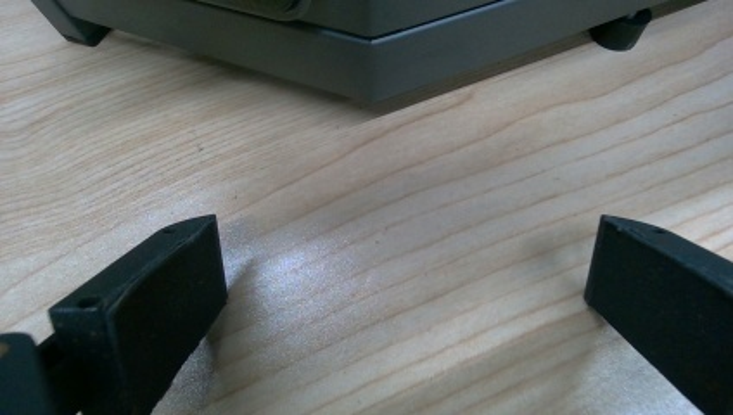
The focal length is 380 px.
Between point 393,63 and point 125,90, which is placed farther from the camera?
point 125,90

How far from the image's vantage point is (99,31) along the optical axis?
140 mm

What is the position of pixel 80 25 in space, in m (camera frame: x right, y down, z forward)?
(-0.103, -0.066, 0.134)

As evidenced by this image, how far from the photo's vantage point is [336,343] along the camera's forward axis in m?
0.10

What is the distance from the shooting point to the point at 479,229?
0.355 ft

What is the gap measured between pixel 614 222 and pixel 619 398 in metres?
0.04

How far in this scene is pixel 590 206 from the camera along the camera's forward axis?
11.2 cm

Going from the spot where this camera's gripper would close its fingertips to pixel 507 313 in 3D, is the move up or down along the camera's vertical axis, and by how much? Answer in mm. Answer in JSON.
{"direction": "down", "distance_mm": 20}

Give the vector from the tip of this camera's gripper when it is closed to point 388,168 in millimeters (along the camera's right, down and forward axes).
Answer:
(-3, -20, 4)

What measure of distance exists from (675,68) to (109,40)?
0.696ft

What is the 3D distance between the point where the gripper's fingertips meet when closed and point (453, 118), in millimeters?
44

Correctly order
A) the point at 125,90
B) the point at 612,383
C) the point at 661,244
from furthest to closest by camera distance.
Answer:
the point at 125,90, the point at 612,383, the point at 661,244

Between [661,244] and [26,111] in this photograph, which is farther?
[26,111]

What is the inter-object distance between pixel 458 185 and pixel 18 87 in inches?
6.15

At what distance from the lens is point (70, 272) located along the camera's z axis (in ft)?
0.34

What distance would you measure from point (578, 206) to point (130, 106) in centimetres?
15.0

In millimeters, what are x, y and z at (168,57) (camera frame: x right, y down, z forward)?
(-74, -56, 138)

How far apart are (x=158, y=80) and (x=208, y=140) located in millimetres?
35

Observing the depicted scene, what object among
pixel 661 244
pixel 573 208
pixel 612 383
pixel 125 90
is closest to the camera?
pixel 661 244

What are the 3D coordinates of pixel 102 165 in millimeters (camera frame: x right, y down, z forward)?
(-83, -14, 118)

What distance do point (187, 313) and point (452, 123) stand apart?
96 millimetres

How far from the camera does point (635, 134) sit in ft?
0.41

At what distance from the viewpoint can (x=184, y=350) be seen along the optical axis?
0.07 m

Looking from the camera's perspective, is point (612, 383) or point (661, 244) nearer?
point (661, 244)

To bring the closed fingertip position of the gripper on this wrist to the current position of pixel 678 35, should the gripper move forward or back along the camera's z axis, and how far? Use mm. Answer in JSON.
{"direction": "forward", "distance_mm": 31}

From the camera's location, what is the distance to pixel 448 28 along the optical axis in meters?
0.10

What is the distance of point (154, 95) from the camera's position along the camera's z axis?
0.13m
